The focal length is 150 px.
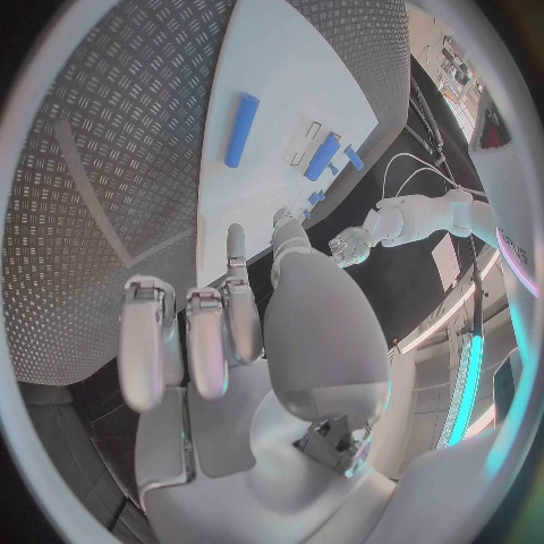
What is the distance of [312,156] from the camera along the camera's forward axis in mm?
185

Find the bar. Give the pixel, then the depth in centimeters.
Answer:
(239,128), 9.4 centimeters

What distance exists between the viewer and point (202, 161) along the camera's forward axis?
0.369 feet

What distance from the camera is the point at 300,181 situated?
0.855 feet

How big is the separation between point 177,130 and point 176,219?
0.081 meters

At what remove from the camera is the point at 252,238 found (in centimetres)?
32.9

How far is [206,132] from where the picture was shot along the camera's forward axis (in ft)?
0.305

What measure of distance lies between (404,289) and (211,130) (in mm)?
1246

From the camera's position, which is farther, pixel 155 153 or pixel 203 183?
pixel 203 183

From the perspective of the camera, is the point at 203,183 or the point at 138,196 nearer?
the point at 138,196

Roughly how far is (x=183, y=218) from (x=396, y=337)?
136.0 centimetres

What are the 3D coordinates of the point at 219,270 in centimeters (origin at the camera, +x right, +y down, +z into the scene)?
(-10.7, -0.3, 33.5)

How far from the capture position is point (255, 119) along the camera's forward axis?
0.355 ft

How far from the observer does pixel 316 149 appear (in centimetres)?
17.4

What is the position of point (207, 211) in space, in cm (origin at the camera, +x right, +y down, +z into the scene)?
(-6.9, -5.7, 16.7)

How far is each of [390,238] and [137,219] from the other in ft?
1.749

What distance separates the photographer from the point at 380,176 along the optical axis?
1.955 ft

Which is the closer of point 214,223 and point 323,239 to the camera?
point 214,223
